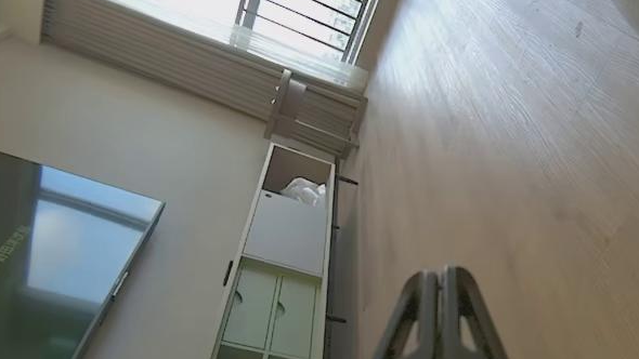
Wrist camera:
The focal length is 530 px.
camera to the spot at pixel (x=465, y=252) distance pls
Depth: 4.2 feet.
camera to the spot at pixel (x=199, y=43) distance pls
Depth: 11.9 feet.
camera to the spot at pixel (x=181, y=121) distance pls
Depth: 11.6 feet.
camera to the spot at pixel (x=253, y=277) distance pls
Depth: 6.3 feet.
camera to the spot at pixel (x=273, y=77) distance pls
Depth: 11.8 feet.
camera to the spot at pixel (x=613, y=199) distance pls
Depth: 2.5 feet.
